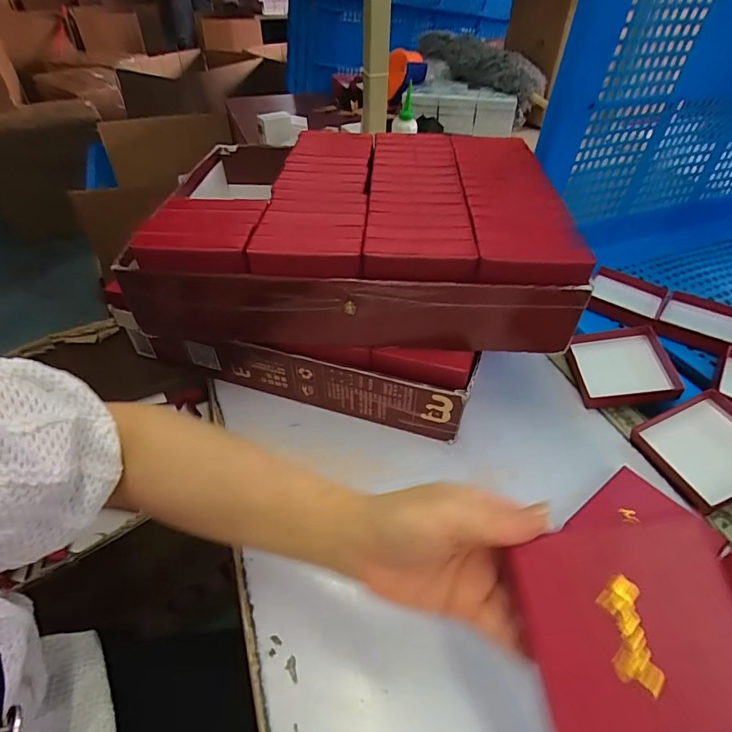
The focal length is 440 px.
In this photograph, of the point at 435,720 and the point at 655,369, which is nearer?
the point at 435,720

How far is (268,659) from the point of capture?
0.308 meters

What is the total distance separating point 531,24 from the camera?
3.338 ft

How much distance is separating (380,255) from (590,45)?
0.350m

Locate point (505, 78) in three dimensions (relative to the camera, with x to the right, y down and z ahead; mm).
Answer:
(324, -672, 1016)

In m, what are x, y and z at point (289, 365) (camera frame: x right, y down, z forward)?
(-0.078, 0.000, 0.440)

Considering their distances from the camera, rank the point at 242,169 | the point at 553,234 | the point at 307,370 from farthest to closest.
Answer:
1. the point at 242,169
2. the point at 307,370
3. the point at 553,234

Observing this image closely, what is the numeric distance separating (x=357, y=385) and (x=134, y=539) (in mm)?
479

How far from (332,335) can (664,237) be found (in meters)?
0.641

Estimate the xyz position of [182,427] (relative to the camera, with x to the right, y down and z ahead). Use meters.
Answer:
(-0.124, 0.042, 0.295)

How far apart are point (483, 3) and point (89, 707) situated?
5.996 ft

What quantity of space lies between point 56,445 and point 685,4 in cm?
69.2

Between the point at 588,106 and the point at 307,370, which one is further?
the point at 588,106

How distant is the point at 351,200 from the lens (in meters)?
0.410

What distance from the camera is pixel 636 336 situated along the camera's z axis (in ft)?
1.652

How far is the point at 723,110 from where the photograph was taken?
1.958 feet

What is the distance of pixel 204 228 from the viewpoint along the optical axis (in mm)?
353

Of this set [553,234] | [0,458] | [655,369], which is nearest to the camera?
[0,458]

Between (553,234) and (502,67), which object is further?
(502,67)

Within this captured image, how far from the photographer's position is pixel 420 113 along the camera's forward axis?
1.022m

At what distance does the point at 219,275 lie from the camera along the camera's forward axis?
354 mm

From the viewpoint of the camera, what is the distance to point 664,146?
0.592 m

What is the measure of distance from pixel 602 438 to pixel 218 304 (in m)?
0.394
